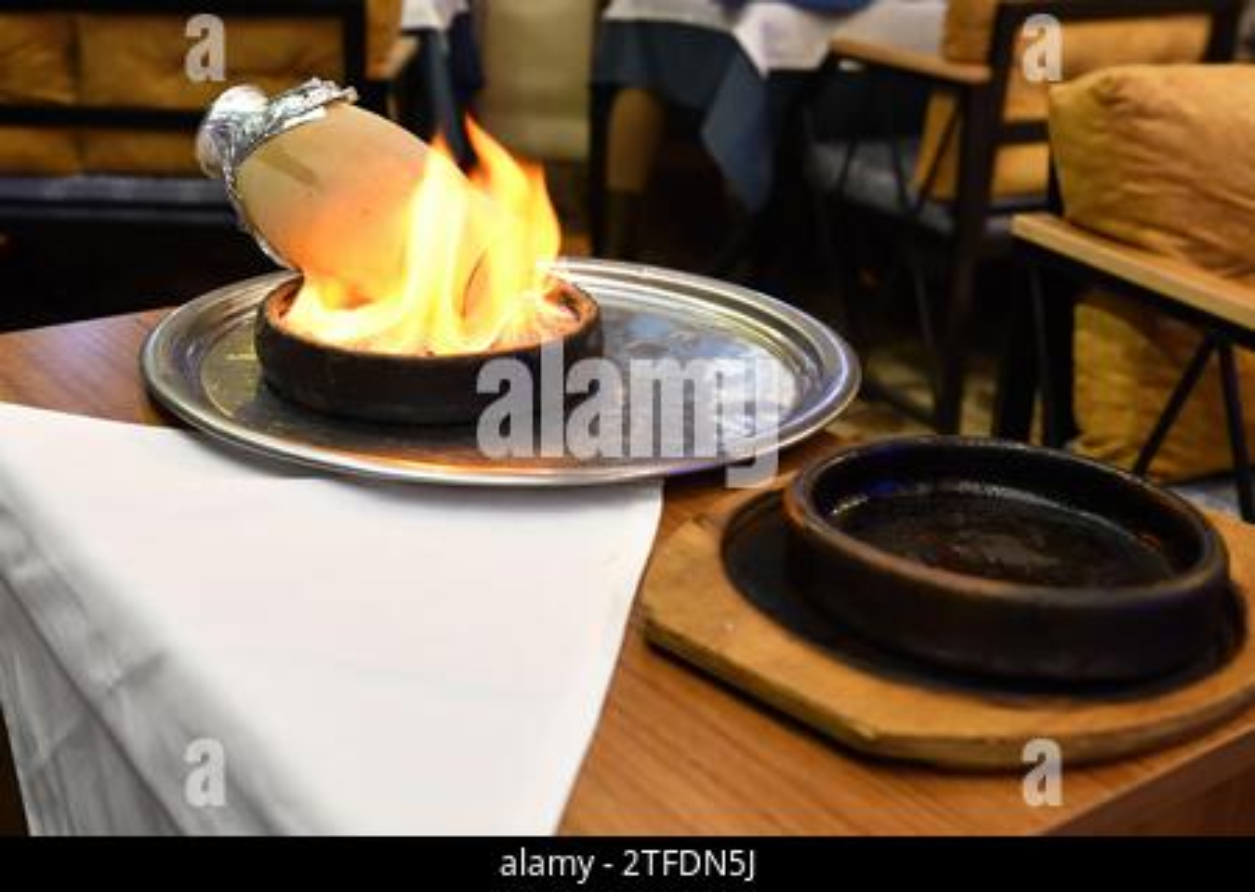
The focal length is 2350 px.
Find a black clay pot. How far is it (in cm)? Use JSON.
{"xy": [1008, 561], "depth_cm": 107.3}
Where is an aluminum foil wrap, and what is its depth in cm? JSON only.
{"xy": [255, 129], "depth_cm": 128.1}
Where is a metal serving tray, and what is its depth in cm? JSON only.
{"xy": [634, 327], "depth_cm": 137.1}
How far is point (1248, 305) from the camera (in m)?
1.48
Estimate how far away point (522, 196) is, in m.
1.33
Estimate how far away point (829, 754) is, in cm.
98.7
